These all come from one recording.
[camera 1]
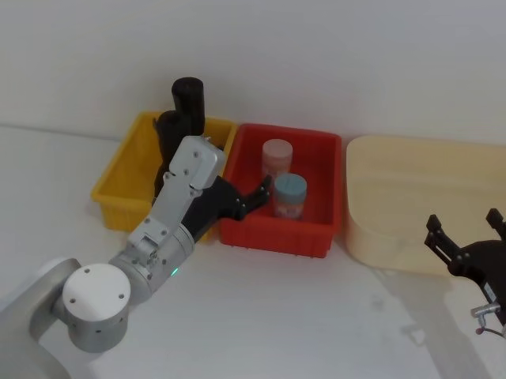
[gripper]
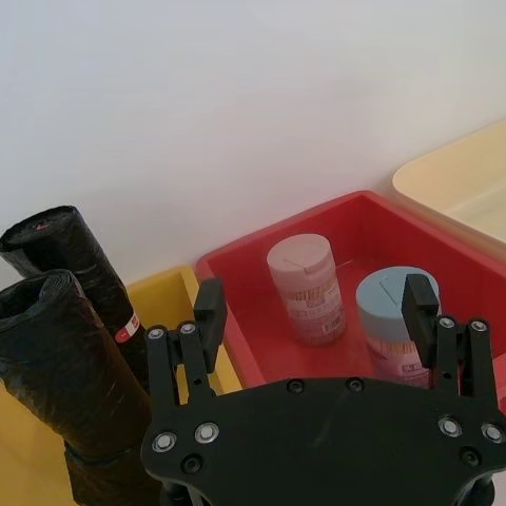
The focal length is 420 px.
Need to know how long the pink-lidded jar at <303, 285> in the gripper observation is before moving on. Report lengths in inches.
3.6 in
